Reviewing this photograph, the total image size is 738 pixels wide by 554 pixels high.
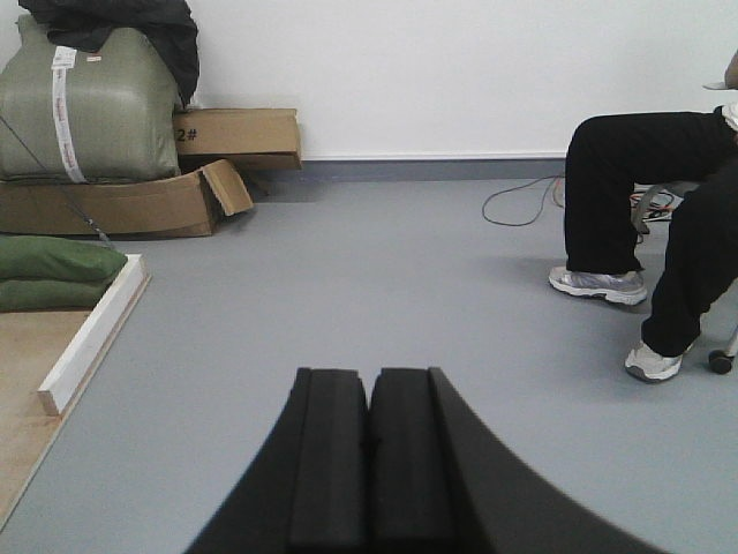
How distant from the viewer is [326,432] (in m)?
0.099

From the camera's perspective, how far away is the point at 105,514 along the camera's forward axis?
1134 millimetres

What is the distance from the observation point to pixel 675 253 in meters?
1.309

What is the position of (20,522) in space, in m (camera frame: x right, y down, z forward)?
(-0.677, 0.517, 1.117)

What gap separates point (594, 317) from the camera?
5.612 feet

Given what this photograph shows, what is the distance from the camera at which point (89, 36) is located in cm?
206.7

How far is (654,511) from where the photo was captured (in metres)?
1.128

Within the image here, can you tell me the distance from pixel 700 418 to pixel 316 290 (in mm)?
1109

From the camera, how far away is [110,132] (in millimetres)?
1972

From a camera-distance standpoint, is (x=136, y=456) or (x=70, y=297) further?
(x=70, y=297)

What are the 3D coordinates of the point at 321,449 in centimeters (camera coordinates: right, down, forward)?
(-0.8, 3.2, 9.5)

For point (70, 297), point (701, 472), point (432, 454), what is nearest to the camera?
point (432, 454)

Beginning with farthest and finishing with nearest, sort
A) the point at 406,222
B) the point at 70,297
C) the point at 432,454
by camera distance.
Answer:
the point at 406,222
the point at 70,297
the point at 432,454

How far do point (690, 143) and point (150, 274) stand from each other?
1679 mm

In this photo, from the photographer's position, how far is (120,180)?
6.673 feet

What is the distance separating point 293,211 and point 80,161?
2.662 ft

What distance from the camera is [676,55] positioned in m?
2.382

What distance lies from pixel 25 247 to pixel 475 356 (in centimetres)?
133.9

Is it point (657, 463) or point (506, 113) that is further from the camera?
point (506, 113)

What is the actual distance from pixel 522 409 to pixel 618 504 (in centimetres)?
29.5

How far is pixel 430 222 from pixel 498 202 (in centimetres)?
36.6

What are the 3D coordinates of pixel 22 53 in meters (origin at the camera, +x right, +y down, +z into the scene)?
(-1.241, -0.735, 2.067)
